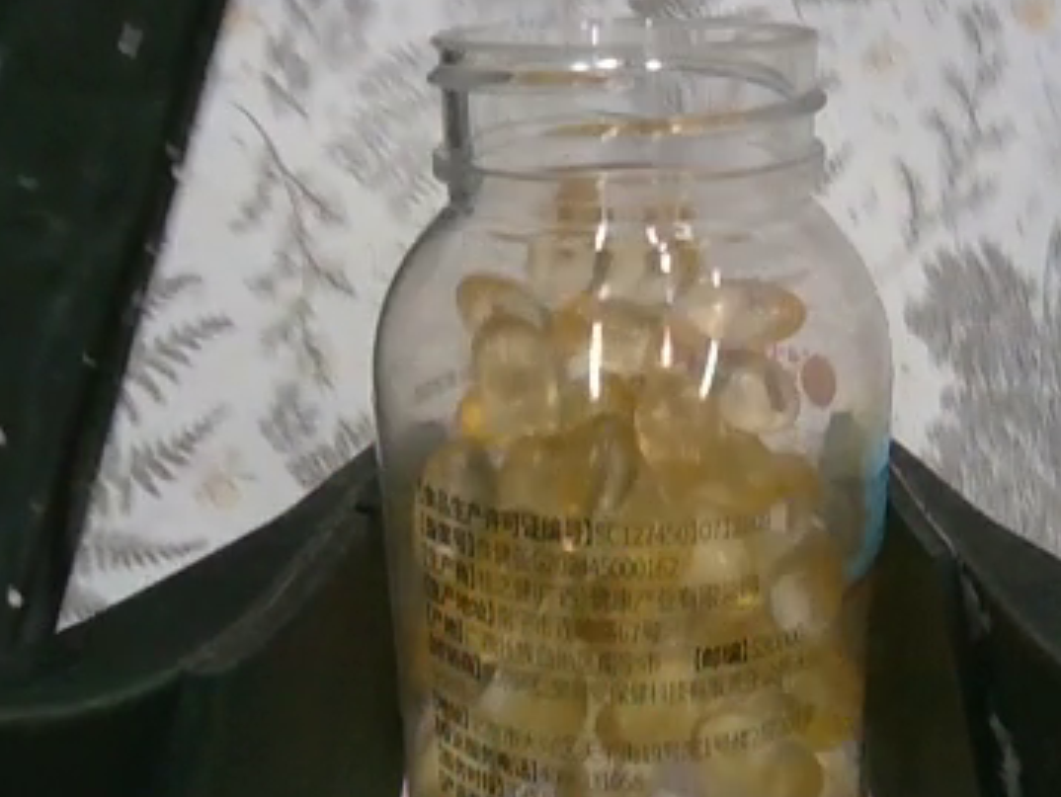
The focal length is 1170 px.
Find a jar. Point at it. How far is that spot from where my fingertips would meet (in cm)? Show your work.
Where the fingertips would meet: pixel (642, 453), depth ≈ 14.9 cm
Jar: pixel (635, 333), depth ≈ 9.7 cm
Ahead = object depth − fingertip depth = 9.7 − 14.9 = -5.2 cm
Right of the fingertips ≈ 0.0 cm
Down from the fingertips ≈ -1.7 cm
Total distance = √(ahead² + right² + down²) = √((-5.2)² + 0.0² + (-1.7)²) = 5.5 cm
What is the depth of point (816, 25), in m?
0.437
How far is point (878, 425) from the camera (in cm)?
11.3
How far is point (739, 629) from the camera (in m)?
0.100
